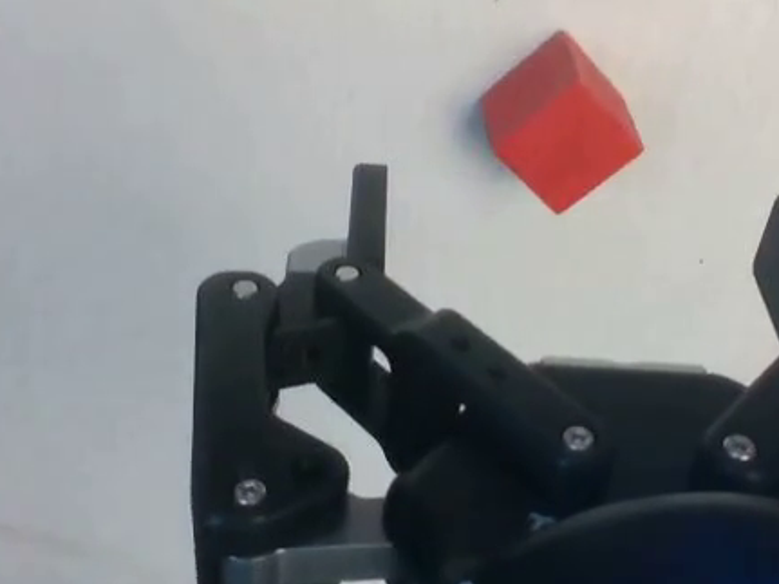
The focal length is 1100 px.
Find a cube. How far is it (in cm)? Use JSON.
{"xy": [561, 127], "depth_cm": 47.7}
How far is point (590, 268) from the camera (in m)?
0.588
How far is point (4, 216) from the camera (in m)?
0.547
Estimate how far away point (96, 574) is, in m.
0.727
